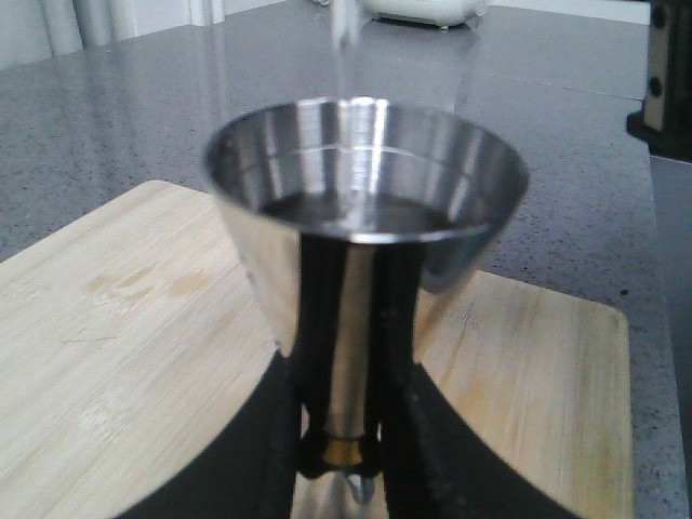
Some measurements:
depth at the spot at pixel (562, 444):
18.6 centimetres
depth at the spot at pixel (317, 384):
9.1 centimetres
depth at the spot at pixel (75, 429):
18.2 centimetres
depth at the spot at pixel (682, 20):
11.1 centimetres
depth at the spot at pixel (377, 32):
81.9 centimetres
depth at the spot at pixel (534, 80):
64.5 centimetres
